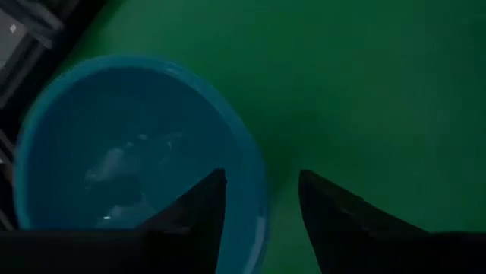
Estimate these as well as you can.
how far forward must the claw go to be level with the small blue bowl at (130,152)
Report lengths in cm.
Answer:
6.3
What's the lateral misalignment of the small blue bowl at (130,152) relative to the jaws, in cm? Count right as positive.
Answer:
-9.1
